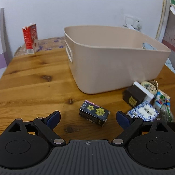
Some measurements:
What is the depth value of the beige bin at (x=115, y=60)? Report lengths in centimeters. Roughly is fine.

I'd estimate 16 centimeters.

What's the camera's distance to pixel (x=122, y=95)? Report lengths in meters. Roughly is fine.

I'd estimate 0.23 meters.

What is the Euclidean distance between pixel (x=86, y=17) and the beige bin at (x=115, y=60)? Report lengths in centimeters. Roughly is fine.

It's about 52 centimeters.

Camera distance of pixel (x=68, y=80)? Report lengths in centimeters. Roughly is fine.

Roughly 26 centimeters.

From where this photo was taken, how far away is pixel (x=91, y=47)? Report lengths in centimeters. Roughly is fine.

That's 14 centimeters.

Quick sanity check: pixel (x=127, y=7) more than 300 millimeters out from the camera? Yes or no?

Yes

